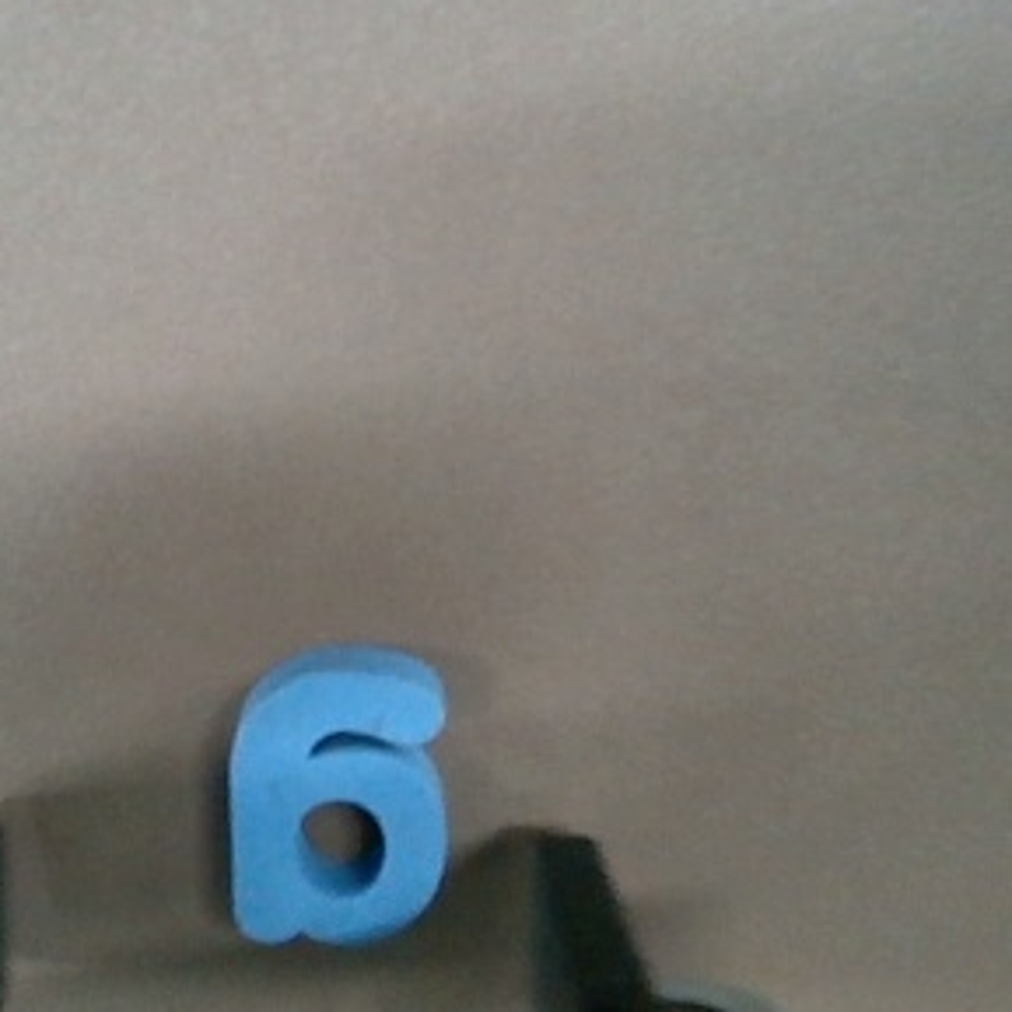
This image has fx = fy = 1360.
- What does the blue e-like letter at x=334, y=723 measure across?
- 0.9 in
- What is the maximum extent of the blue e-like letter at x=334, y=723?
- 1.3 in
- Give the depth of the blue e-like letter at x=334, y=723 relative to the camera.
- 5.6 in
